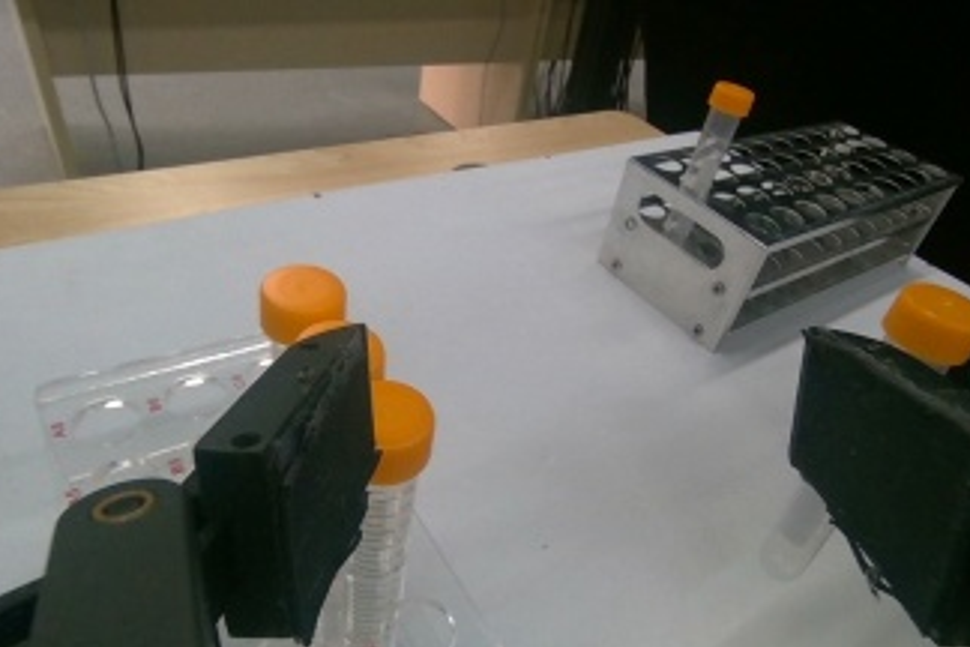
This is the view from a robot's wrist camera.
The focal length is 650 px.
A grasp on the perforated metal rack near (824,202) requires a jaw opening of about 11.0 cm.
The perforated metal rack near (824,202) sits 37.8 cm from the camera.
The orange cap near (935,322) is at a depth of 15.4 cm.
